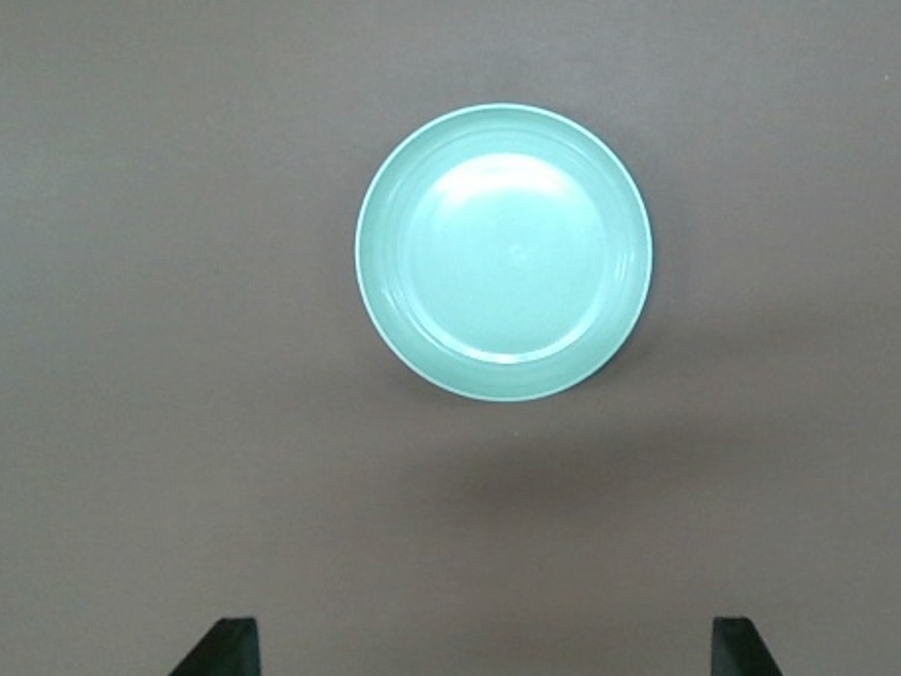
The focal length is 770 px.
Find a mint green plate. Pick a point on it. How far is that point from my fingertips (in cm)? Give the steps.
Where the fingertips would meet: pixel (487, 634), depth ~ 16.4 cm
Mint green plate: pixel (504, 238), depth ~ 52.2 cm
Forward = object depth - fingertip depth = 52.2 - 16.4 = 35.8 cm
Right of the fingertips ~ -1.1 cm
Down from the fingertips ~ -13.5 cm
Total distance = sqrt(forward**2 + right**2 + down**2) = sqrt(35.8**2 + (-1.1)**2 + (-13.5)**2) = 38.3 cm
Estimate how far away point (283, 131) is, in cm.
52.3
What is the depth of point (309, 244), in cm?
53.7
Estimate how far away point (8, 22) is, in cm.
51.8
